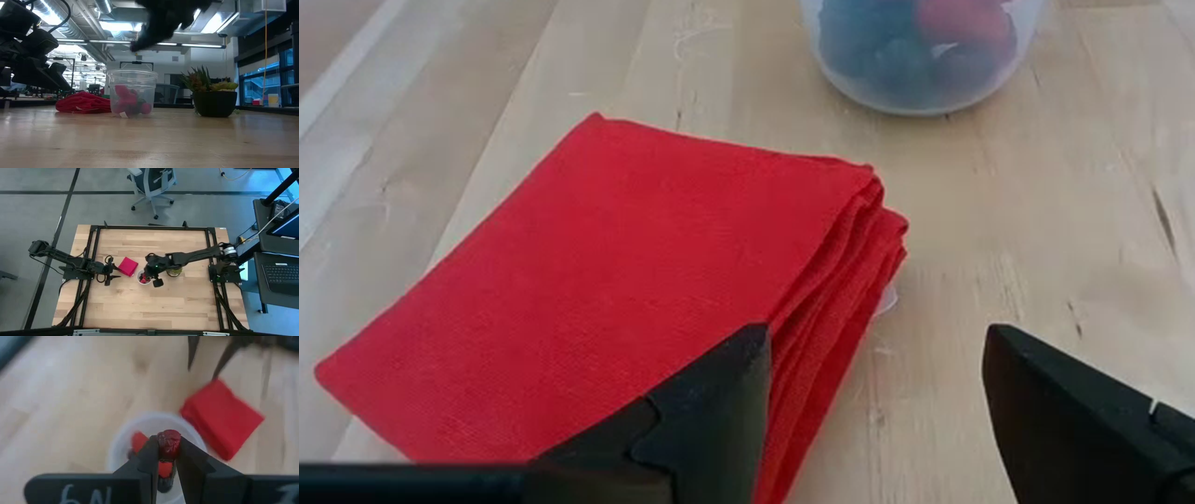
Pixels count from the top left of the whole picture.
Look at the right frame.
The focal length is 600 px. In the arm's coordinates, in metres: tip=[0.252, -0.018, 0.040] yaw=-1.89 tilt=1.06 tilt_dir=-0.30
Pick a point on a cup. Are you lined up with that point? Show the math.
Cup: at (929, 21)
Where the gripper would land if it went straight down: (879, 463)
Error right in the image ~ 0.021 m
Error up in the image ~ 0.118 m
Image right, in the arm's axes = (cos(yaw), sin(yaw)) = (cos(-1.89), sin(-1.89)) = (-0.314, -0.949)
Image up, in the arm's axes = (-sin(yaw), cos(yaw)) = (0.949, -0.314)
Move = error right * image right + error up * image up = 0.021 * (-0.314, -0.949) + 0.118 * (0.949, -0.314) = (0.105, -0.057) m
Goal = tip + move = (0.252, -0.018) + (0.105, -0.057) = (0.357, -0.075) m
Length of the move = sqrt(0.105**2 + (-0.057)**2) = 0.119 m
Lined up (within 0.02 m)? 0.119 >= 0.02, so no
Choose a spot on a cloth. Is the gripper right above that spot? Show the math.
Cloth: at (615, 311)
Where the gripper would land if it went straight down: (879, 463)
Error right in the image ~ -0.061 m
Error up in the image ~ 0.025 m
Image right, in the arm's axes = (cos(yaw), sin(yaw)) = (cos(-1.89), sin(-1.89)) = (-0.314, -0.949)
Image up, in the arm's axes = (-sin(yaw), cos(yaw)) = (0.949, -0.314)
Move = error right * image right + error up * image up = -0.061 * (-0.314, -0.949) + 0.025 * (0.949, -0.314) = (0.043, 0.050) m
Goal = tip + move = (0.252, -0.018) + (0.043, 0.050) = (0.295, 0.032) m
Length of the move = sqrt(0.043**2 + 0.050**2) = 0.066 m
Lined up (within 0.02 m)? 0.066 >= 0.02, so no
